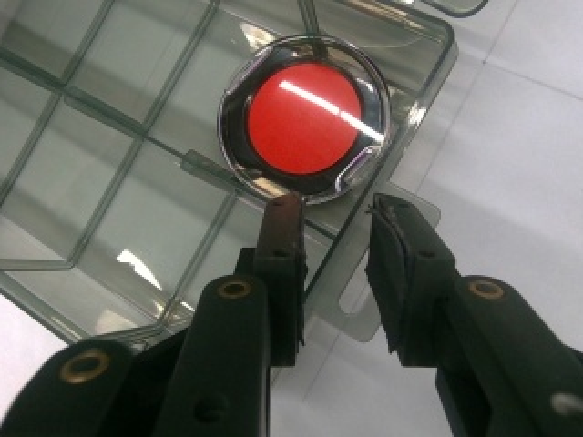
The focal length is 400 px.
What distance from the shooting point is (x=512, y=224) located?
130 millimetres

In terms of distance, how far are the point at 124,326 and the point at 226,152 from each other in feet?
0.263

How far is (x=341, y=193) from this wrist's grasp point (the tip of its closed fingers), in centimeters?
2.4

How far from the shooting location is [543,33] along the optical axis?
0.135m

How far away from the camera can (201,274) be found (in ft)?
0.497

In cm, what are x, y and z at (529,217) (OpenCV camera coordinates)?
(8.0, 0.0, 12.9)

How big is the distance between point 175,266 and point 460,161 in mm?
112

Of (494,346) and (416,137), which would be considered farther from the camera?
(416,137)

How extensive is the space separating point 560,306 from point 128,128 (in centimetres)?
17.3

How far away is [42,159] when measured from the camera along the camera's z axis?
0.175 meters

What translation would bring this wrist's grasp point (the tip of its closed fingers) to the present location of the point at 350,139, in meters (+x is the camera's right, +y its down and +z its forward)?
(0.007, -0.033, 0.020)

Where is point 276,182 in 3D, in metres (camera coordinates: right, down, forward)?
(-0.005, -0.012, 0.136)

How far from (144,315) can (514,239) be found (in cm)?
13.7

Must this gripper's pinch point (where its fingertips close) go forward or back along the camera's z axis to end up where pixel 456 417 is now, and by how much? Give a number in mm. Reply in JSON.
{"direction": "back", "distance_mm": 49}

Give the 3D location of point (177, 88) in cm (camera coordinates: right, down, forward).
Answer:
(-4.7, -5.3, 16.4)

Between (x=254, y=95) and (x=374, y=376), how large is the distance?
0.107 m

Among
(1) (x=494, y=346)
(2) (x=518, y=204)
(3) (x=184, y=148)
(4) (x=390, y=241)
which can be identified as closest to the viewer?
(1) (x=494, y=346)

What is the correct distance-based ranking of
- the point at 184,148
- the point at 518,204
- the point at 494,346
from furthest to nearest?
1. the point at 184,148
2. the point at 518,204
3. the point at 494,346

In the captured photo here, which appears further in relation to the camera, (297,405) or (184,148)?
(184,148)

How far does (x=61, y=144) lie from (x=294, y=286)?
148 mm

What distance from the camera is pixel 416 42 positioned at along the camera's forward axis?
14.1 centimetres

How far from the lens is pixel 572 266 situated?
0.125m

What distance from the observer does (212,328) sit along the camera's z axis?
0.061 metres

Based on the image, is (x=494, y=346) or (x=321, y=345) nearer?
(x=494, y=346)

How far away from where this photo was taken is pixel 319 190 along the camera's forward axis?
132 mm

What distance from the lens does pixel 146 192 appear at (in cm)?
16.1

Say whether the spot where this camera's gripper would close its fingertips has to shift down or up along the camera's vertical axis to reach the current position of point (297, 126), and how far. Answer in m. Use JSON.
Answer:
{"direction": "up", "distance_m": 0.038}
